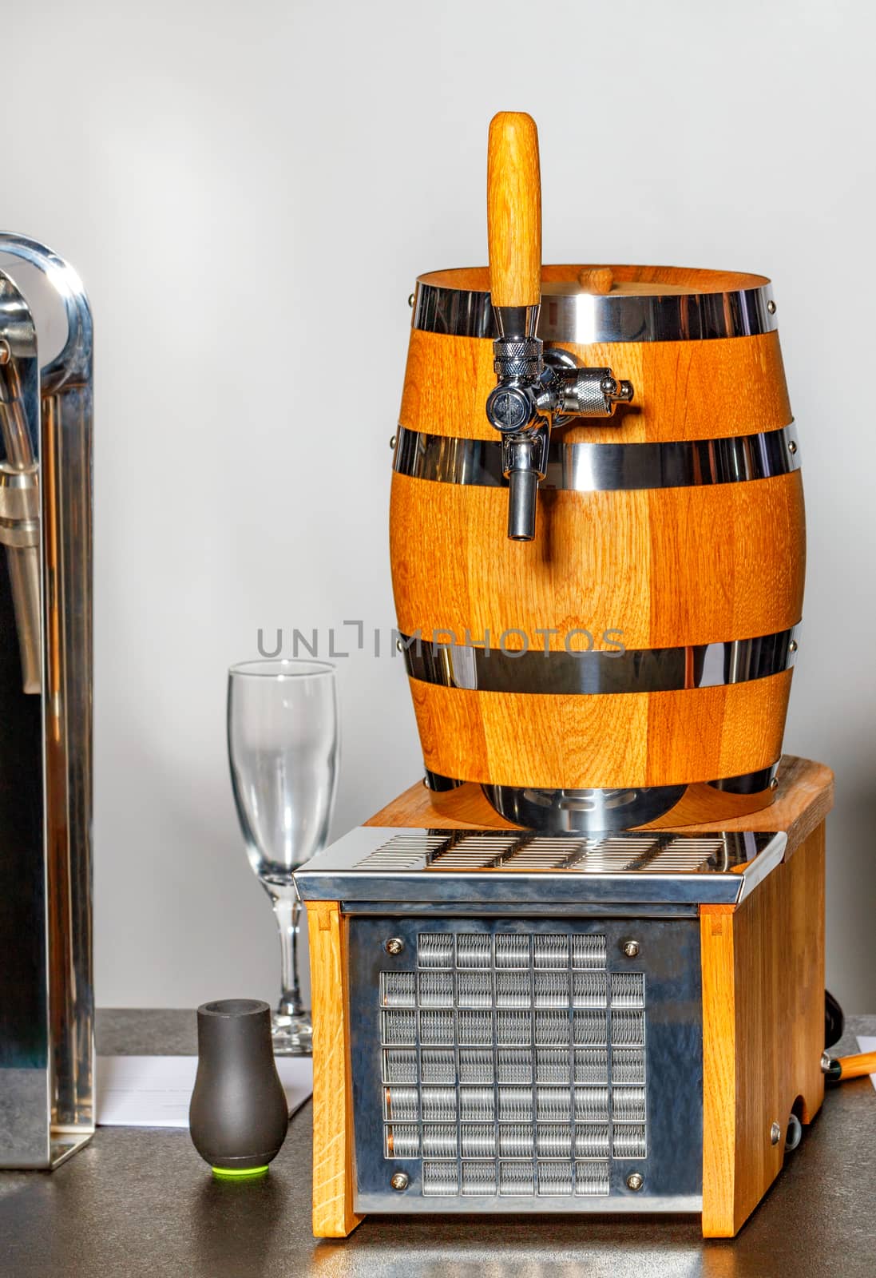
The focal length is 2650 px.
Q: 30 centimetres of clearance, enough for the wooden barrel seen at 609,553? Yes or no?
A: yes
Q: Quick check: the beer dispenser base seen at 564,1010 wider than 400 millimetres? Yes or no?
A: no
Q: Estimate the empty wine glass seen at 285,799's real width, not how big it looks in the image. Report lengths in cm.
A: 5.4 centimetres
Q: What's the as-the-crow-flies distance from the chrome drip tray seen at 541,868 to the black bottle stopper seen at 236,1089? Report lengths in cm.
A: 19.5 centimetres
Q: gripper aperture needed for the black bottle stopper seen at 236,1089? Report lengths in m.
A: 0.044 metres
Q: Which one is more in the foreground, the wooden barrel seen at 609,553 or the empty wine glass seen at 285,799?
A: the wooden barrel
